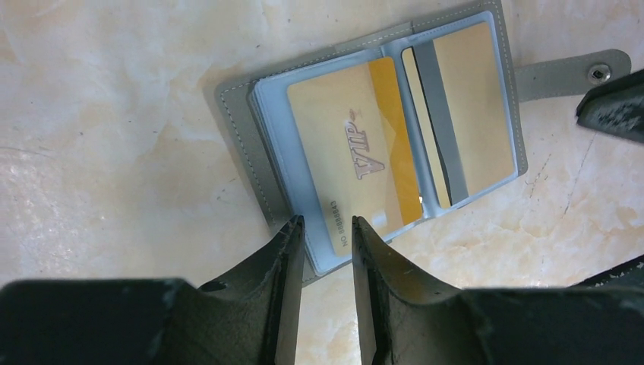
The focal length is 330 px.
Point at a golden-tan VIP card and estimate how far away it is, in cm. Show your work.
Position in the image: (345, 103)
Edges: (338, 70), (386, 234)
Size in the image = √((386 − 338)² + (234 − 70)²) = 171 px
Physical size ≈ 8.3 cm
Distance from the camera = focal length × physical size ÷ size in the image = 330 × 8.3 ÷ 171 = 16.0 cm
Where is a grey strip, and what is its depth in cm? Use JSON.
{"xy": [423, 51], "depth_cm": 15.7}
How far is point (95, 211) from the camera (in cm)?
13.2
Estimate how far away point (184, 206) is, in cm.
14.3
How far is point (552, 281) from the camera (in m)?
0.242
